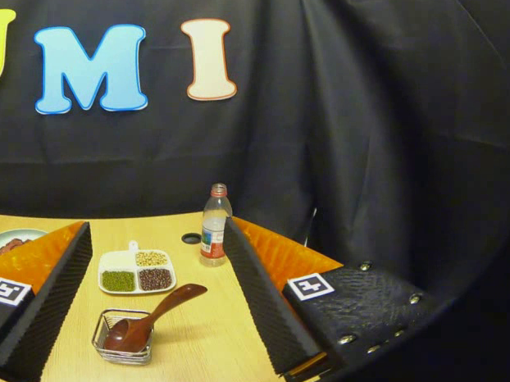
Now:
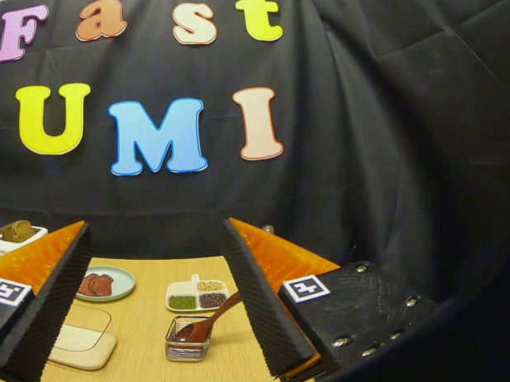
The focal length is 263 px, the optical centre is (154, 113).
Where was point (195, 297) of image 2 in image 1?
[133, 274]
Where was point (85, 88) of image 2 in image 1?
[11, 14]
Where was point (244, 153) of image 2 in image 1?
[191, 92]
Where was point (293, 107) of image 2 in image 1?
[251, 46]
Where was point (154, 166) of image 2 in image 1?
[85, 103]
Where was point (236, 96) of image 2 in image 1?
[185, 26]
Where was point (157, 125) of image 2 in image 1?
[90, 55]
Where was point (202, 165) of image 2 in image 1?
[140, 103]
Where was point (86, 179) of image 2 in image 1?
[8, 120]
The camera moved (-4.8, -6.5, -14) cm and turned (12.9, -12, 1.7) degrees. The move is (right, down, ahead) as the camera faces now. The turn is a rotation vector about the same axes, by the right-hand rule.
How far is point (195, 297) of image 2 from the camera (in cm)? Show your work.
Same point in image 1: (133, 274)
Lens distortion: too large to triangulate
Estimated depth ≈ 48.2 cm
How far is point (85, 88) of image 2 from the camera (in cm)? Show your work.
Same point in image 1: (11, 14)
Lens distortion: too large to triangulate
Estimated depth ≈ 99.6 cm
